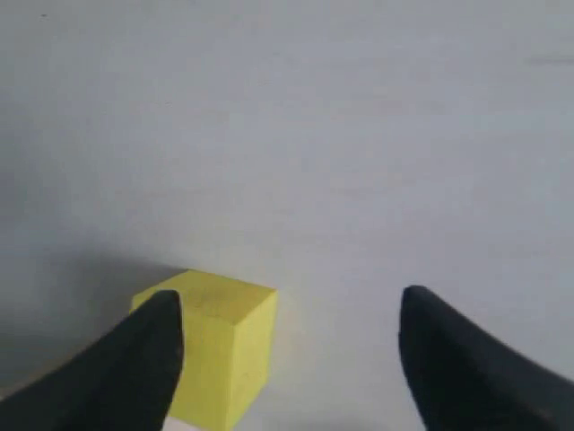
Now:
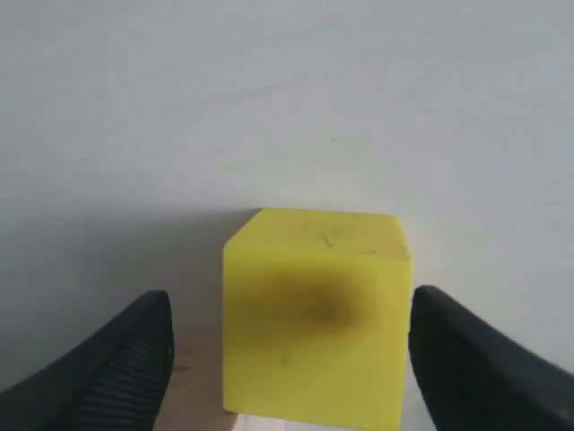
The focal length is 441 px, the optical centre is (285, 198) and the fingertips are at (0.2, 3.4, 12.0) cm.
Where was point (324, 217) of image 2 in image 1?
[222, 283]
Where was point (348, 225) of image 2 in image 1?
[229, 292]
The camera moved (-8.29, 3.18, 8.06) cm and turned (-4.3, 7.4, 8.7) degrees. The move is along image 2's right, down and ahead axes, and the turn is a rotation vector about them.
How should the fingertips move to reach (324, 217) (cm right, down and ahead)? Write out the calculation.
Match in image 1: (222, 283)
Lens distortion: small
Corrected for the turn = (222, 283) rotated by (4.3, -7.4, -8.7) degrees = (175, 264)
Parallax in x = 175 − 324 = -149 px
Pixels from centre = 175 − 285 = -110 px
Depth = (focal length × move right − pixels from centre × move ahead) / parallax = (441 × (-8.29) − (-110) × 8.06) / (-149) = (-3655.89 − (-886.6)) / (-149) = -2769.29 / (-149) = 18.6 cm
Right of the camera = (x − centre x) × depth / focal length = (324 − 285) × 18.6 / 441 = 1.6 cm
Down from the camera = (y − centre y) × depth / focal length = (217 − 198) × 18.6 / 441 = 0.8 cm
From the fingertips = (right, down, depth) − fingertips = (1.6, 0.8, 18.6) − (0.2, 3.4, 12.0) = (1.4, -2.6, 6.6) cm
Between the fingers? no
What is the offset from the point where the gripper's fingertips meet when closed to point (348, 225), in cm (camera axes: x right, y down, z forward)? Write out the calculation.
Match in image 1: (229, 292)
Lens distortion: small
Corrected for the turn = (229, 292) rotated by (4.3, -7.4, -8.7) degrees = (184, 271)
Parallax in x = 184 − 348 = -164 px
Pixels from centre = 184 − 285 = -101 px
Depth = (focal length × move right − pixels from centre × move ahead) / parallax = (441 × (-8.29) − (-101) × 8.06) / (-164) = (-3655.89 − (-814.06)) / (-164) = -2841.83 / (-164) = 17.3 cm
Right of the camera = (x − centre x) × depth / focal length = (348 − 285) × 17.3 / 441 = 2.5 cm
Down from the camera = (y − centre y) × depth / focal length = (225 − 198) × 17.3 / 441 = 1.1 cm
From the fingertips = (right, down, depth) − fingertips = (2.5, 1.1, 17.3) − (0.2, 3.4, 12.0) = (2.3, -2.3, 5.3) cm
Between the fingers? no
